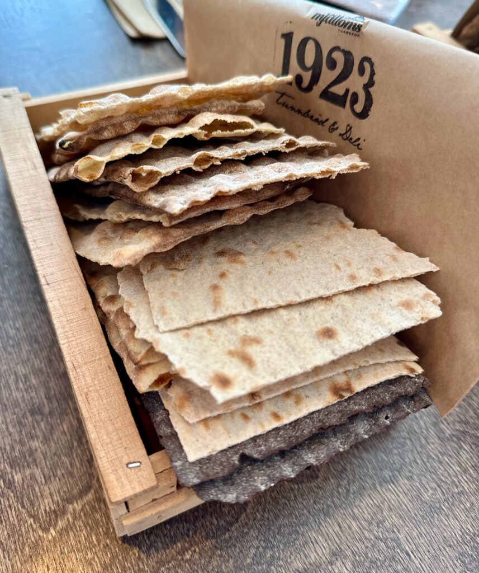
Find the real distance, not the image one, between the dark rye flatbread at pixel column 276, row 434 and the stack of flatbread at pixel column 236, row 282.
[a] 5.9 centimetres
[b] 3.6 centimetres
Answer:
[a] 5.9 centimetres
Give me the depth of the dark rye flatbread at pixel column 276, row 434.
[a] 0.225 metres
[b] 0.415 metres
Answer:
[a] 0.225 metres
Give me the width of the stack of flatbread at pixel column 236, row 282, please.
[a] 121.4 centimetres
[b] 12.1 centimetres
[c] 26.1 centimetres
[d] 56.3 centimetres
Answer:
[b] 12.1 centimetres
